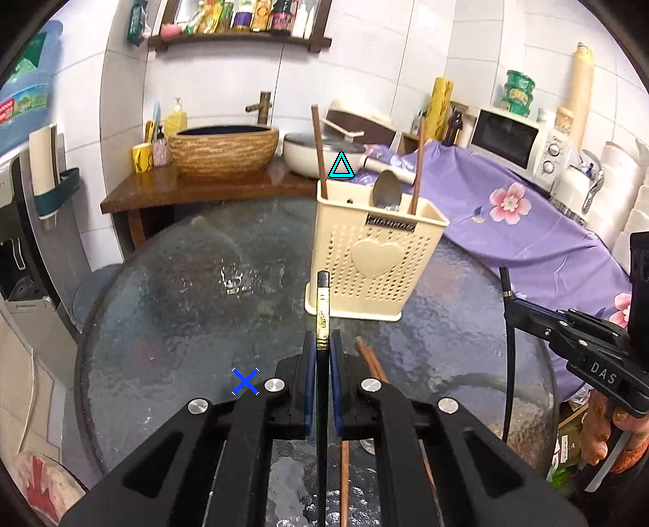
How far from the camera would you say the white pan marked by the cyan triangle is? 721 millimeters
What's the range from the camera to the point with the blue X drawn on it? 232 millimeters
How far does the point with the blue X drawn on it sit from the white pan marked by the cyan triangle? 679 millimeters
